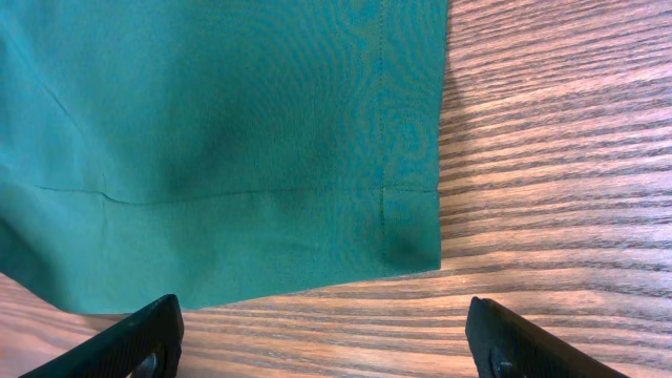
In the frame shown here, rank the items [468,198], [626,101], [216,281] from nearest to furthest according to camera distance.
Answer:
[626,101], [468,198], [216,281]

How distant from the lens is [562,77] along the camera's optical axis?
0.336ft

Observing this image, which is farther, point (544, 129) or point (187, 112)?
point (187, 112)

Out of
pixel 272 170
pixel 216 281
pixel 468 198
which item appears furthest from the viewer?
pixel 216 281

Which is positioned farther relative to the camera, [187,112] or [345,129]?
[187,112]

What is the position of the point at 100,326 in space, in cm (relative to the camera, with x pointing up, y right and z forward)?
(-11.9, -20.1, 29.2)

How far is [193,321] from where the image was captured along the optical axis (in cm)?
23.0

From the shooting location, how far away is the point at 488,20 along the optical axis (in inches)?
4.15

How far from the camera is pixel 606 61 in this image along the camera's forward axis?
0.097m

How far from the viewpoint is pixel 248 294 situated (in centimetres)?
18.4

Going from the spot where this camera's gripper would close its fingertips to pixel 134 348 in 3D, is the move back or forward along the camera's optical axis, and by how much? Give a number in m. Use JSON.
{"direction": "back", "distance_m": 0.024}

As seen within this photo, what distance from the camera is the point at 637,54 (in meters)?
0.094

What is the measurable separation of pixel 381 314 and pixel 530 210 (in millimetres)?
81

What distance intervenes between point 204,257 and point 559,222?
0.165m

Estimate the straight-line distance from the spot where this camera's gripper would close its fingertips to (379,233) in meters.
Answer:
0.053

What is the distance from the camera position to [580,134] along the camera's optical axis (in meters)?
0.105

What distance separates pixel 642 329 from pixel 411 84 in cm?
11.6

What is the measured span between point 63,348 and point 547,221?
443mm

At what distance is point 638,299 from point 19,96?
31.2cm

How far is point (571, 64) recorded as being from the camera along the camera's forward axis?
0.101 meters

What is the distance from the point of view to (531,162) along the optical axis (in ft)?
0.372

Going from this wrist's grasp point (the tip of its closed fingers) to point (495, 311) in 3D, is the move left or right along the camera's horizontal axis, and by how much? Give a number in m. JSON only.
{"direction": "right", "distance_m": 0.040}

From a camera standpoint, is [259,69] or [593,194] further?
[259,69]

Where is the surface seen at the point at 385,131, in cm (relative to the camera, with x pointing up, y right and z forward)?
(2.1, 2.0, 12.7)

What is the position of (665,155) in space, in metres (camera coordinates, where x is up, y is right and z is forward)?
(0.009, 0.097, 0.099)

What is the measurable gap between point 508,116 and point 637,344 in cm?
9.2

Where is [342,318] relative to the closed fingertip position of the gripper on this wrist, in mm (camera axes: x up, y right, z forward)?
(-31, 5, 77)
